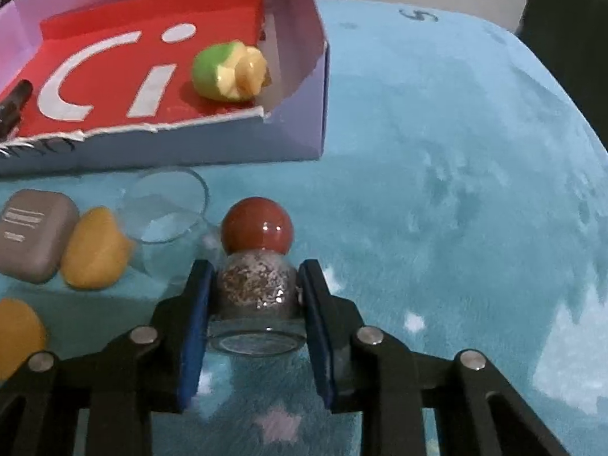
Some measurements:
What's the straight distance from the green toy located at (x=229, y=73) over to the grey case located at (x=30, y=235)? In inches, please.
5.4 in

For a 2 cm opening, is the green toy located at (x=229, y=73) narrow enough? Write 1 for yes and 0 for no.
0

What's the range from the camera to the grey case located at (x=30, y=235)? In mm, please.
141 mm

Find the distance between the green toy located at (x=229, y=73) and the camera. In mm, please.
192 mm

